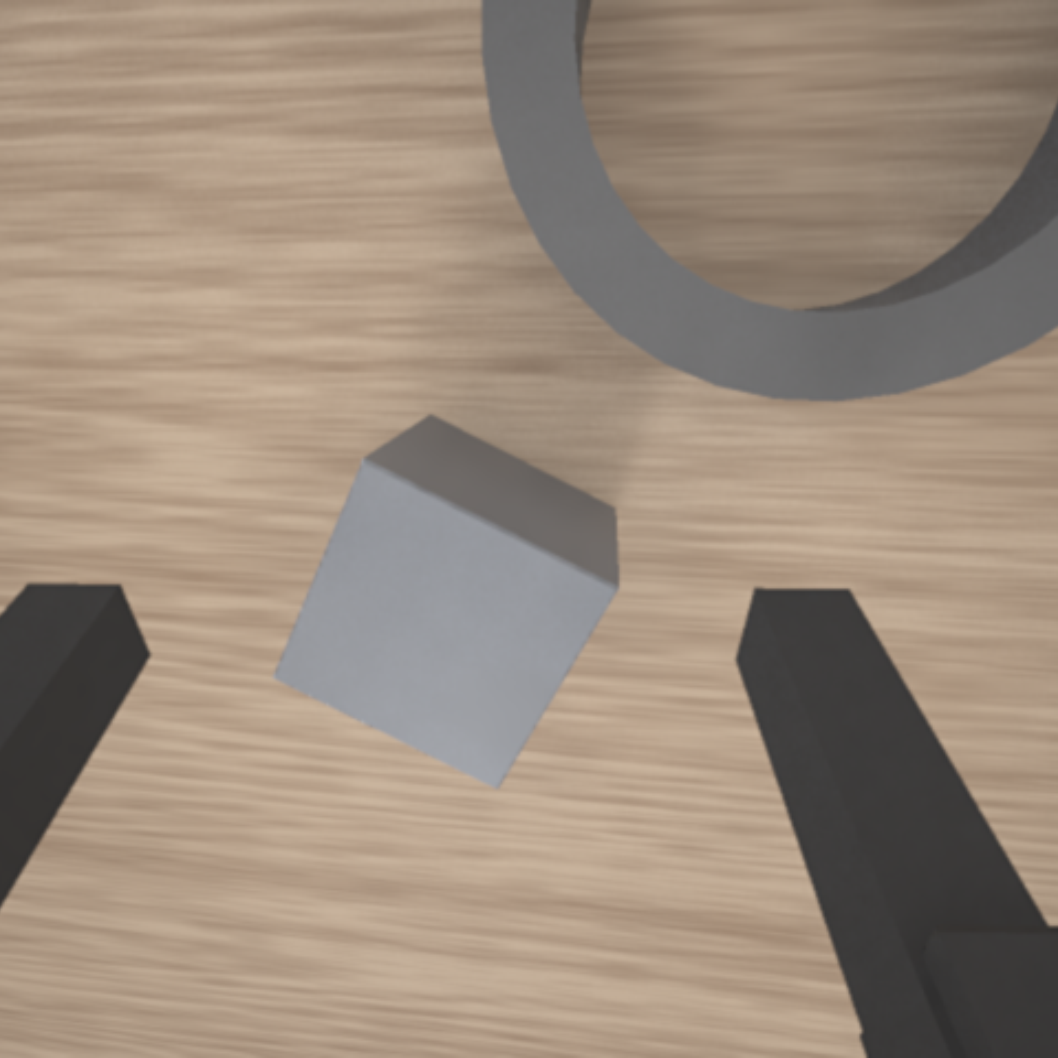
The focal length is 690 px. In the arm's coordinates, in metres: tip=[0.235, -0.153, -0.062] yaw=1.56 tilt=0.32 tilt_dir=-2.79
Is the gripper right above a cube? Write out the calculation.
Cube: at (452, 598)
Where the gripper would land: (464, 571)
Gap right in the image: about -0.001 m
Gap up in the image: about -0.004 m
Image right, in the arm's axes = (cos(yaw), sin(yaw)) = (cos(1.56), sin(1.56)) = (0.011, 1.000)
Image up, in the arm's axes = (-sin(yaw), cos(yaw)) = (-1.000, 0.011)
Move = gap right * image right + gap up * image up = -0.001 * (0.011, 1.000) + (-0.004) * (-1.000, 0.011) = (0.004, -0.001) m
Target = tip + move = (0.235, -0.153) + (0.004, -0.001) = (0.239, -0.154) m
Length of the move = sqrt(0.004^2 + (-0.001)^2) = 0.004 m
Lined up (within 0.02 m)? 0.004 < 0.02, so yes
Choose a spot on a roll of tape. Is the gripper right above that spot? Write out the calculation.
Roll of tape: at (977, 294)
Where the gripper would land: (464, 571)
Gap right in the image: about 0.072 m
Gap up in the image: about 0.040 m
Image right, in the arm's axes = (cos(yaw), sin(yaw)) = (cos(1.56), sin(1.56)) = (0.011, 1.000)
Image up, in the arm's axes = (-sin(yaw), cos(yaw)) = (-1.000, 0.011)
Move = gap right * image right + gap up * image up = 0.072 * (0.011, 1.000) + 0.040 * (-1.000, 0.011) = (-0.039, 0.072) m
Target = tip + move = (0.235, -0.153) + (-0.039, 0.072) = (0.196, -0.081) m
Length of the move = sqrt((-0.039)^2 + 0.072^2) = 0.082 m
Lined up (within 0.02 m)? 0.082 >= 0.02, so no
